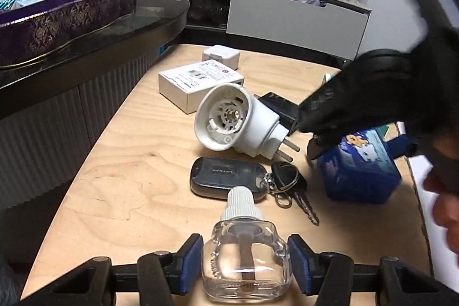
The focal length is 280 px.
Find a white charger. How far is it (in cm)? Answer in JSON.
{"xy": [231, 117], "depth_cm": 21.5}
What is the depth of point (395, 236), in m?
0.20
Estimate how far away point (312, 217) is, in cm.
19.9
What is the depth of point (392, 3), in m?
1.24
